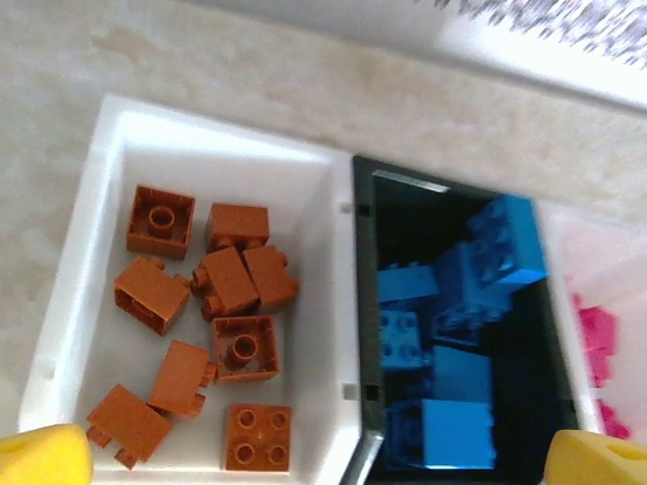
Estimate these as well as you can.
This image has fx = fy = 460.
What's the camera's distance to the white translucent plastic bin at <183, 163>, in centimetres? Approximately 22.8cm.
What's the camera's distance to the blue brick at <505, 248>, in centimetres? Approximately 24.6cm.
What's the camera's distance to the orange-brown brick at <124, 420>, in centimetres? Approximately 19.8cm.
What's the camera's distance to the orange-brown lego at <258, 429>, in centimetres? Approximately 22.6cm.
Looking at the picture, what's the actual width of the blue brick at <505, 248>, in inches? Approximately 1.4in.
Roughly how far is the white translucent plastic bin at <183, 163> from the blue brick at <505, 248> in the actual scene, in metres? Approximately 0.173m.
